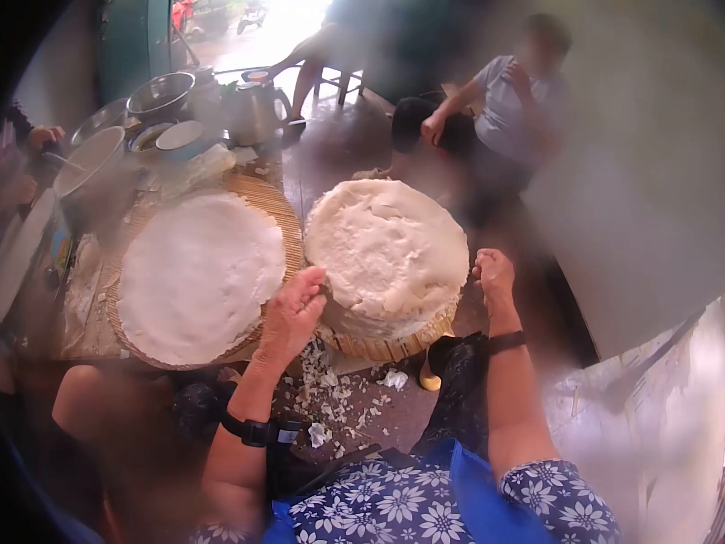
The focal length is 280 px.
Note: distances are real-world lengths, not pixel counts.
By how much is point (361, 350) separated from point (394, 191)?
1.251ft

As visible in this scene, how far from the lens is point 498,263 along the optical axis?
45.6cm

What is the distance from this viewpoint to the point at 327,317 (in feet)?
2.118

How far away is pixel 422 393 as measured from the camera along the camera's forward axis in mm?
847

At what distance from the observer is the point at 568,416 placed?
84.0 cm

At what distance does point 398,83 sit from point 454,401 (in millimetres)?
2209

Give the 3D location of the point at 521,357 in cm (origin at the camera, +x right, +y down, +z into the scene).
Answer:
(23.6, 13.1, 35.4)

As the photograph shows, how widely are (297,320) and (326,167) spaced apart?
3.937 ft

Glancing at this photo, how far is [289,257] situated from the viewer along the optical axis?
477 millimetres

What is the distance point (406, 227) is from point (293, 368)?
0.568 metres

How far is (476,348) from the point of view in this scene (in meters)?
0.422

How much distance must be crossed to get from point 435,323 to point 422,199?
1.026 feet

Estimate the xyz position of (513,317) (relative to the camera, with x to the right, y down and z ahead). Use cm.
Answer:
(23.4, 7.3, 38.5)

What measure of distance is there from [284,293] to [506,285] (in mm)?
354

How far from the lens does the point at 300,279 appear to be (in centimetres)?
35.2

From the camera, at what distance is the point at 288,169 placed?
4.166 ft

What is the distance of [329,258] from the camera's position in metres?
0.548

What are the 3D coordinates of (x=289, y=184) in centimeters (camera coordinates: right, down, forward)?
(-34.9, -40.4, 122.7)
